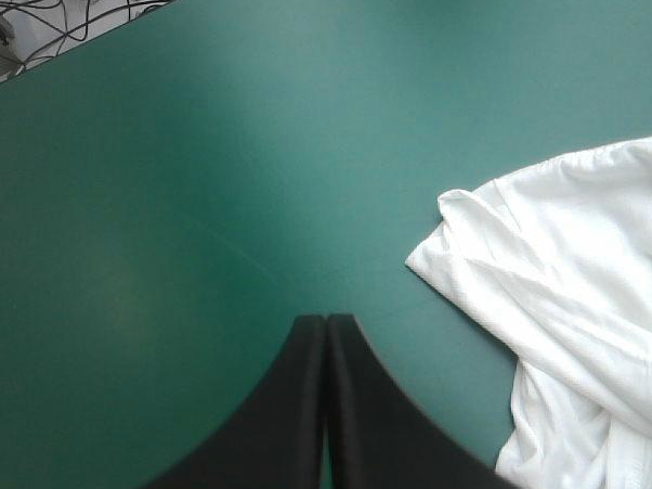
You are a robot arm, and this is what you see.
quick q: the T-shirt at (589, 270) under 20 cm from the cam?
No.
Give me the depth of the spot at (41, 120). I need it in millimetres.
493
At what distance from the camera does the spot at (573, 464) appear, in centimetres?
31.5
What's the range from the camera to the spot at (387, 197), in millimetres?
400
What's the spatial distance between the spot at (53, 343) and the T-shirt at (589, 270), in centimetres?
38.7
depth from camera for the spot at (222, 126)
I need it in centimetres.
45.1
